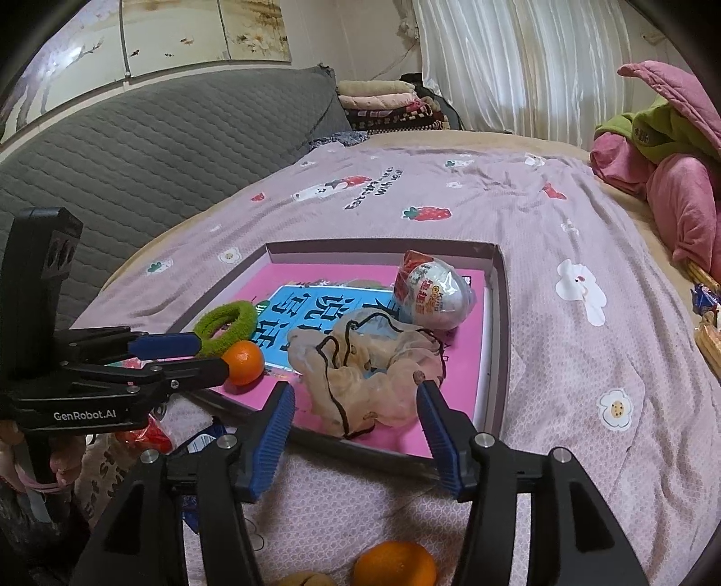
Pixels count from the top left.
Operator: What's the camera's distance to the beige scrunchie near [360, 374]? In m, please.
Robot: 0.140 metres
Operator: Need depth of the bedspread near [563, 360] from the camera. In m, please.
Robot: 0.165 metres
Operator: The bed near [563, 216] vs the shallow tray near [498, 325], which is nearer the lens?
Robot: The shallow tray
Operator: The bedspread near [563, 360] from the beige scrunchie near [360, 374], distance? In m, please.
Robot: 0.155 metres
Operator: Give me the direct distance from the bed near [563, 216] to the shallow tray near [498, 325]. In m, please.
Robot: 0.310 metres
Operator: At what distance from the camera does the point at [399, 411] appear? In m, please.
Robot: 0.129 metres
